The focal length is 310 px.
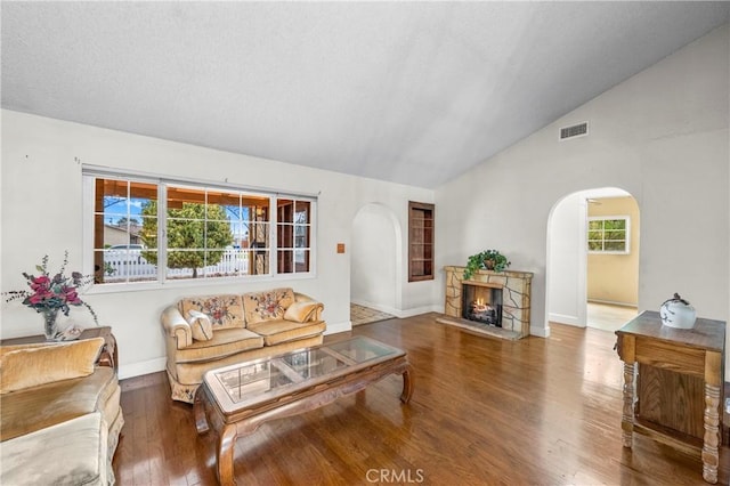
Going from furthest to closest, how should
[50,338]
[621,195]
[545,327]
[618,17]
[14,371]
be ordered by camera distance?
[621,195], [545,327], [618,17], [50,338], [14,371]

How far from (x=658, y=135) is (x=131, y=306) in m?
6.10

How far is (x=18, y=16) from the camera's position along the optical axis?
1.96 metres

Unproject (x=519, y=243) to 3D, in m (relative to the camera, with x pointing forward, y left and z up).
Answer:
(4.89, -2.45, -0.01)

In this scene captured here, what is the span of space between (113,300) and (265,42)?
2821 mm

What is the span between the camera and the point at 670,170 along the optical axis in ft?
11.4

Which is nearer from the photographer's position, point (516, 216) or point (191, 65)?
point (191, 65)

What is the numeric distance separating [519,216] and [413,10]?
351 centimetres

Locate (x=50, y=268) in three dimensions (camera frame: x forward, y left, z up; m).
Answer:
(2.79, 2.85, -0.23)

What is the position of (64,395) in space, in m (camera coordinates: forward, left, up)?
(1.81, 1.77, -0.90)

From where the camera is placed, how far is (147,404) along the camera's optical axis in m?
2.63

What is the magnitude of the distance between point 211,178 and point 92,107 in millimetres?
1167

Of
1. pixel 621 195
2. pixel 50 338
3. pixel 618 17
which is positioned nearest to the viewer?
pixel 50 338

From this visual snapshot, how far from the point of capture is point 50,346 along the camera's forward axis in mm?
2094

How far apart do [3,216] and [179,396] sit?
213 centimetres

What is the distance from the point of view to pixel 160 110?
9.47 feet

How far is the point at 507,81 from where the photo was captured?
343cm

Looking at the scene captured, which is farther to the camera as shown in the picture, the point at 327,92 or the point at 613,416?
the point at 327,92

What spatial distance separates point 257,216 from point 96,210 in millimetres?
1638

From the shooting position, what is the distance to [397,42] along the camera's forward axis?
269 centimetres

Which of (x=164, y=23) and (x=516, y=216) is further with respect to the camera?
(x=516, y=216)

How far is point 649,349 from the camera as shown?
1.87 meters

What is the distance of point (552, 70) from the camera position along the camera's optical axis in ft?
11.1
